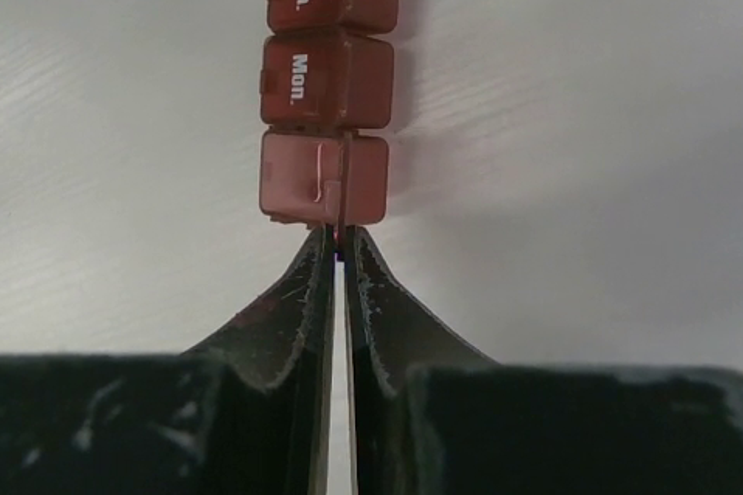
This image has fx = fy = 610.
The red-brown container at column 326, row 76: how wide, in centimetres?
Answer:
4
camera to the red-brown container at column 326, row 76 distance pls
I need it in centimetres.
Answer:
16
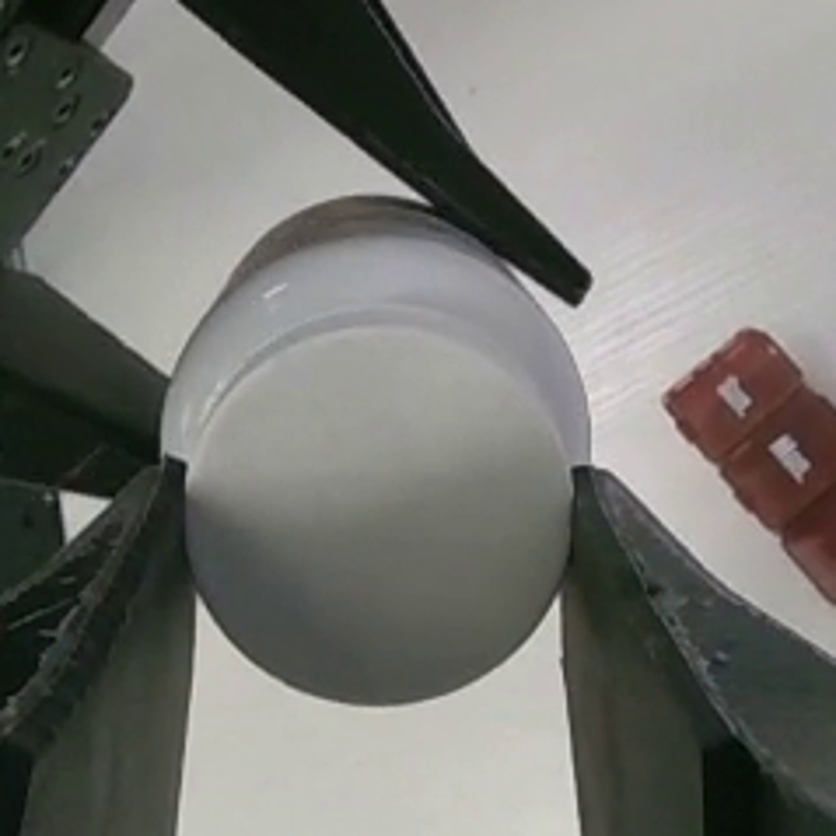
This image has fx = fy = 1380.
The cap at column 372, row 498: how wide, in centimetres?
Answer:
5
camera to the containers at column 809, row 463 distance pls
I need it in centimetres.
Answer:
41
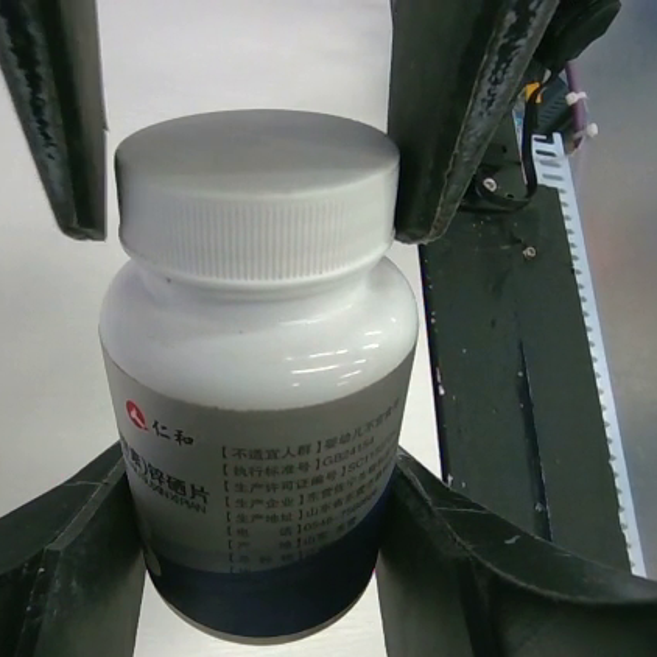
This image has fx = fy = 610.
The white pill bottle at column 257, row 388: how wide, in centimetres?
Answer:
4
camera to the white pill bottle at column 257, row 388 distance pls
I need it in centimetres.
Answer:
8
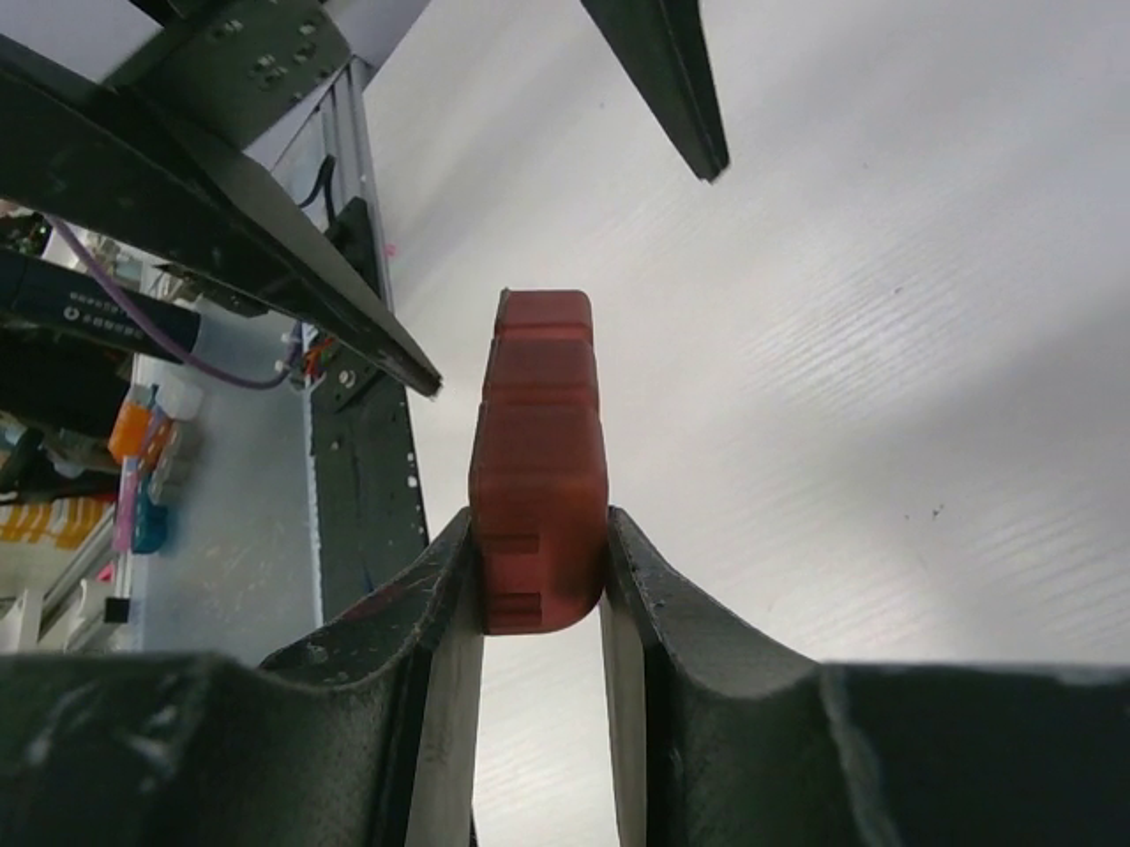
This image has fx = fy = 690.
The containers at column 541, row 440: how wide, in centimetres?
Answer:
2
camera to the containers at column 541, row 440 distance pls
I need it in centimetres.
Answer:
12
